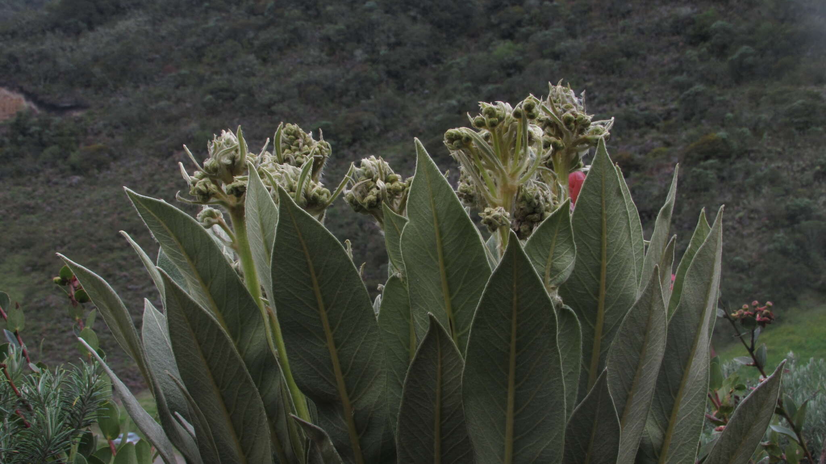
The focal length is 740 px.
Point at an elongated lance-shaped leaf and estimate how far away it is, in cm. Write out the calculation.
Pixel: (215, 293)
Edges: (131, 191), (285, 437)
Apparent size = √((285 - 131)² + (437 - 191)²) = 290 px
Real size ≈ 26.8 cm
Depth = focal length × real size / apparent size = 740 × 26.8 / 290 = 68.4 cm
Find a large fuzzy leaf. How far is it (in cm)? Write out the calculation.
Pixel: (331, 332)
Edges: (279, 188), (368, 461)
Apparent size = √((368 - 279)² + (461 - 188)²) = 287 px
Real size ≈ 25.3 cm
Depth = focal length × real size / apparent size = 740 × 25.3 / 287 = 65.2 cm
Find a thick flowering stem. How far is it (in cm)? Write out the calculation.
Pixel: (265, 310)
Edges: (230, 208), (305, 419)
Apparent size = √((305 - 230)² + (419 - 208)²) = 224 px
Real size ≈ 22.7 cm
Depth = focal length × real size / apparent size = 740 × 22.7 / 224 = 75.0 cm
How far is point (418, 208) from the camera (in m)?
0.674
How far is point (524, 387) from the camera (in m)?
0.603
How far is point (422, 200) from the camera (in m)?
0.673
